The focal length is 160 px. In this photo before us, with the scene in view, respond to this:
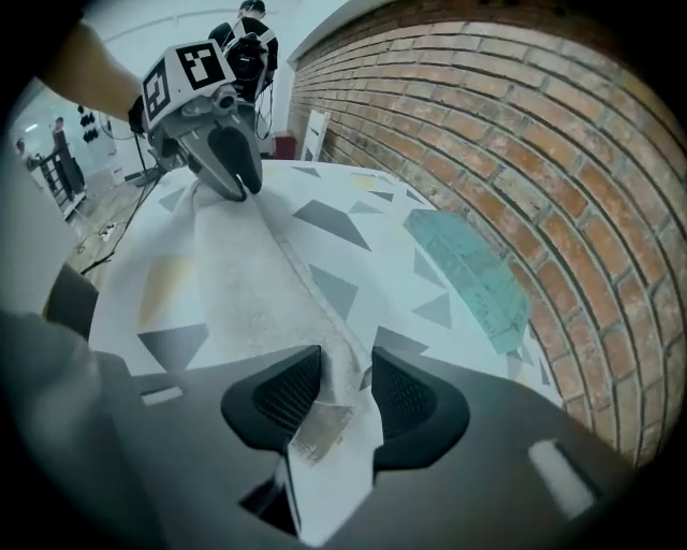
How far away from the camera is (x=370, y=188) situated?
13.41 inches

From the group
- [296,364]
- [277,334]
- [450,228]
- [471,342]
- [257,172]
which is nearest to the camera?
[296,364]

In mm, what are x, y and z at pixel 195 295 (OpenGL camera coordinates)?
(-138, -27, -116)

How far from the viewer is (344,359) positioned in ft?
0.387

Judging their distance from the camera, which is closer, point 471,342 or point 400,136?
point 471,342

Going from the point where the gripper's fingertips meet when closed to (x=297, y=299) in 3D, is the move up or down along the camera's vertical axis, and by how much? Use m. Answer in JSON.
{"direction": "up", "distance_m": 0.025}

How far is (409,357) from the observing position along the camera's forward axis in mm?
85

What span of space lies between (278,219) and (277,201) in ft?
0.152

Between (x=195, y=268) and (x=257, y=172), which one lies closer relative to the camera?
(x=195, y=268)

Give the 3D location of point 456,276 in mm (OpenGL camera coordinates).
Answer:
(157, -14, -202)

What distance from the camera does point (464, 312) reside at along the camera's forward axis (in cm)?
18.2

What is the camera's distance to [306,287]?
14.4 centimetres

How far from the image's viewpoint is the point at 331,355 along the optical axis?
0.387 ft

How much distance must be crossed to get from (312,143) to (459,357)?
1.116 metres

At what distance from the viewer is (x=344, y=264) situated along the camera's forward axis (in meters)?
0.177

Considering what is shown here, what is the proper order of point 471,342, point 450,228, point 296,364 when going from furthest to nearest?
1. point 450,228
2. point 471,342
3. point 296,364

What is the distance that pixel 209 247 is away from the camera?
0.136 m

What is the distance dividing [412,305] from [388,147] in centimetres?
53.3

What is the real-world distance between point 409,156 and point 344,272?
0.443m

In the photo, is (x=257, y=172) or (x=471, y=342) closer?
(x=471, y=342)

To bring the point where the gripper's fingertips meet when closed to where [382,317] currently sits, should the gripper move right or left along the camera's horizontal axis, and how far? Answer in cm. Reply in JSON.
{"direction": "right", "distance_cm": 4.2}

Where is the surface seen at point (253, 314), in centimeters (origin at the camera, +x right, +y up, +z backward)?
(-7.7, -3.9, -12.1)

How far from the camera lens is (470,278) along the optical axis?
0.187 meters

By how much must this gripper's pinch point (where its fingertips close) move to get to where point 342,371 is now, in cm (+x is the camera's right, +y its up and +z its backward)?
(0.5, -2.9, -0.7)

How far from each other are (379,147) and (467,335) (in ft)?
1.988

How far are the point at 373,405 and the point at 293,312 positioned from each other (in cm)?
9.7

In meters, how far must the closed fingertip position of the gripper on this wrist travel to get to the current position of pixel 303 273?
0.074
